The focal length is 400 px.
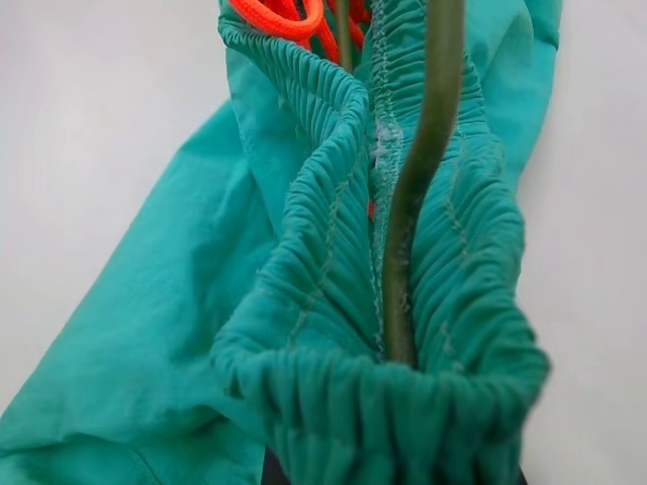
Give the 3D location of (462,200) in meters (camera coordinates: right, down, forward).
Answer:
(0.029, -0.008, 0.080)

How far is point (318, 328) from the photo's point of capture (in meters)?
0.074

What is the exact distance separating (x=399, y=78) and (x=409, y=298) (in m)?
0.065

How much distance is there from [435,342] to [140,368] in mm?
93

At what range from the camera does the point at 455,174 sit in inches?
3.29

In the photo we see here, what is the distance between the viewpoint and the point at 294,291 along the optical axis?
2.87 inches

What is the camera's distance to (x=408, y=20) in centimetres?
11.2

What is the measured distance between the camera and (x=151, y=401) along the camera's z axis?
121 mm

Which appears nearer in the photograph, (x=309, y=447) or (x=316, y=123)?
(x=309, y=447)

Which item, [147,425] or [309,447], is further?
[147,425]

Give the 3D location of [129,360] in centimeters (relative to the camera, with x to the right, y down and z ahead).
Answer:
(-5.9, 3.7, 12.4)

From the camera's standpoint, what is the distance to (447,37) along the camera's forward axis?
67 millimetres

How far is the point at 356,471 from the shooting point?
0.061 m

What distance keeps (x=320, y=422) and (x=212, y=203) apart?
4.24 inches

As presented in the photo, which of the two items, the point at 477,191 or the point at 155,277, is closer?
the point at 477,191

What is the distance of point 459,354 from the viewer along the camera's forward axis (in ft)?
0.229

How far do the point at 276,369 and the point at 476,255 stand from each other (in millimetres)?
42
